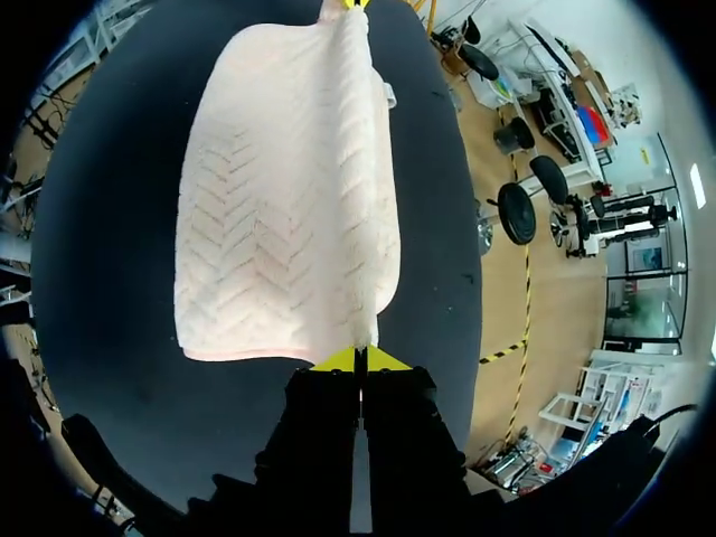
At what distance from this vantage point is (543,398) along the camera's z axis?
1.55 m

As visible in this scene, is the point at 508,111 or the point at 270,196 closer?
the point at 270,196

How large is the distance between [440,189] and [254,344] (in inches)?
10.10

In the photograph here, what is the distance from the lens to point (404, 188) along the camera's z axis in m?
0.25

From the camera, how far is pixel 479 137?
1.33 m

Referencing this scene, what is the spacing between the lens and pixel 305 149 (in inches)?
6.23

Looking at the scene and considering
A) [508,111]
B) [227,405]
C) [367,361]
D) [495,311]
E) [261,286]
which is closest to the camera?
[367,361]

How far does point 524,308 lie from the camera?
4.608 feet

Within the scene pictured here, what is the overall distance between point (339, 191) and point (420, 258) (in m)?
0.14

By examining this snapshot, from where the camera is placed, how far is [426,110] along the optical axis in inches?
10.78

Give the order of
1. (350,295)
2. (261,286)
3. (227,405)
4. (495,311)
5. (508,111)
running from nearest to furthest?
(350,295)
(261,286)
(227,405)
(495,311)
(508,111)

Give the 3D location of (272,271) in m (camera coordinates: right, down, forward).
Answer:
(-0.062, 0.003, 0.153)

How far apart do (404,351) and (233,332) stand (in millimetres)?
173

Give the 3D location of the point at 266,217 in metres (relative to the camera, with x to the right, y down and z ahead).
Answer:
(-0.069, -0.035, 0.155)

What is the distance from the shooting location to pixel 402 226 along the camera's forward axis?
24.6cm

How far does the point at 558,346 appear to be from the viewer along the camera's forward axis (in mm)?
1629

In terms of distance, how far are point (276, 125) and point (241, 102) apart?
0.05 metres

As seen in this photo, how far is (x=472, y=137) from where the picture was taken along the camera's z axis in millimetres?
1308

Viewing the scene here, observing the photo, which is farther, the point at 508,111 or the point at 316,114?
the point at 508,111

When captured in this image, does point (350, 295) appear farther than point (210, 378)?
No

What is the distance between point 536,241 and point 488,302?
793 mm

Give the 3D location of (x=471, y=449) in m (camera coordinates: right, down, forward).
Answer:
(0.796, 1.348, 1.210)

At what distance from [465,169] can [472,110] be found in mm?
1632
